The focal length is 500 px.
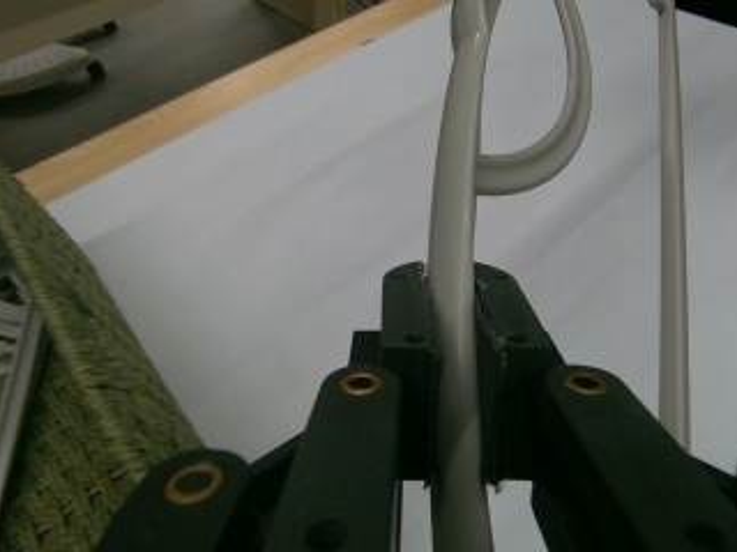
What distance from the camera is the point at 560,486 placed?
68 mm

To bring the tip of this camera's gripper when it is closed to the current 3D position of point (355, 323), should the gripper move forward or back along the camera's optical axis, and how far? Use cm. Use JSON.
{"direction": "forward", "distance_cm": 20.0}

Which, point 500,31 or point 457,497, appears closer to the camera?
point 457,497

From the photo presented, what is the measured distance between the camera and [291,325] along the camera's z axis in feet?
1.037

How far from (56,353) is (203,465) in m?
0.300

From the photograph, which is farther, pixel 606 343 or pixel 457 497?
pixel 606 343

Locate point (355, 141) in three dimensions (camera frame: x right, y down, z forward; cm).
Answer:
(-1.0, -11.5, 42.5)

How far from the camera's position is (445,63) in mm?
491

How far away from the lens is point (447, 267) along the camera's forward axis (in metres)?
0.095

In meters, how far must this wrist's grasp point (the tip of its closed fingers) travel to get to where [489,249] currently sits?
0.238

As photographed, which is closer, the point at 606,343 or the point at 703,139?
the point at 606,343

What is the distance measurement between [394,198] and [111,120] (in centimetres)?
145.6

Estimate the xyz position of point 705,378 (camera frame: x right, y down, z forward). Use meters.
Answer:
(0.188, 0.057, 0.267)

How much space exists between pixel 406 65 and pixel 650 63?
9.25 inches

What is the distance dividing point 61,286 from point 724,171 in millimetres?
438

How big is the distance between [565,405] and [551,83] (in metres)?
0.459

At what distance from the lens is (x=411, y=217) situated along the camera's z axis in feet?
1.196

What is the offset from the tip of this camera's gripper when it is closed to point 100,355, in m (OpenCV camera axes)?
(-0.119, 0.024, 0.084)

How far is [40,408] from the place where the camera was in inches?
11.41

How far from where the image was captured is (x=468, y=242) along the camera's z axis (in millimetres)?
99

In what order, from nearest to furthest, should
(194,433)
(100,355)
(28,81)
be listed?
(100,355) < (194,433) < (28,81)

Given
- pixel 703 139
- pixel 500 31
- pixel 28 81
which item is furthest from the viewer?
pixel 28 81

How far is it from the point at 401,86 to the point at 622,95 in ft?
0.660

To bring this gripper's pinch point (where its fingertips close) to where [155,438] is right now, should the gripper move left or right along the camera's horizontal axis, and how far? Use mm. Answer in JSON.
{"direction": "left", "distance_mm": 92}

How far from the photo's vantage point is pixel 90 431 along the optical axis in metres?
0.279

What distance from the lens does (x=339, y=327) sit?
311 mm

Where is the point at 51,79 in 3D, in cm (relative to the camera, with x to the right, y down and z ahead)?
(-97.5, -60.8, 157.0)
